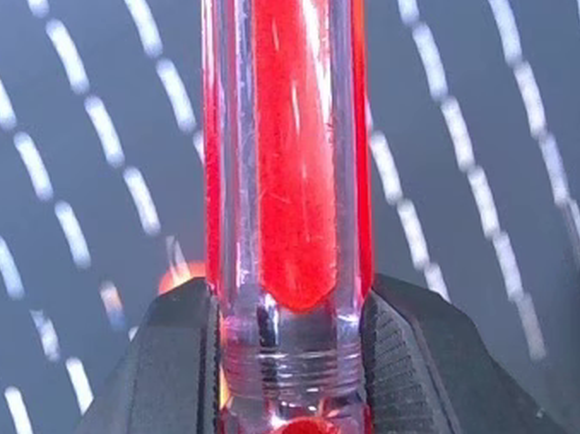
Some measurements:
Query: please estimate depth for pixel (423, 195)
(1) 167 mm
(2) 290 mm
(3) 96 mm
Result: (1)
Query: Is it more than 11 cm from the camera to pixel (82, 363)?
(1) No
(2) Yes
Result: (2)
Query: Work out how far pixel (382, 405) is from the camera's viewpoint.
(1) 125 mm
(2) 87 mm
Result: (2)
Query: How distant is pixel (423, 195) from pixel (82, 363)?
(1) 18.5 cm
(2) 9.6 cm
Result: (2)
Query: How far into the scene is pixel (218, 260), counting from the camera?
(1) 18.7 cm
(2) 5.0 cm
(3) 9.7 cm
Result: (3)
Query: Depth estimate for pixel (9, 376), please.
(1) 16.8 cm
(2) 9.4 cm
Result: (1)
